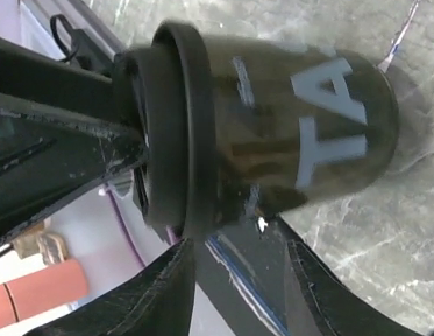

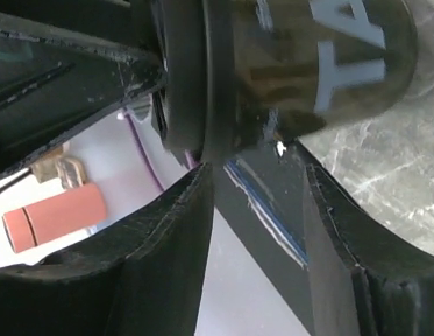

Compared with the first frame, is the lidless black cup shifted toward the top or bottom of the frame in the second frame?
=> top
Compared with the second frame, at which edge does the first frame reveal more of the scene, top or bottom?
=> top
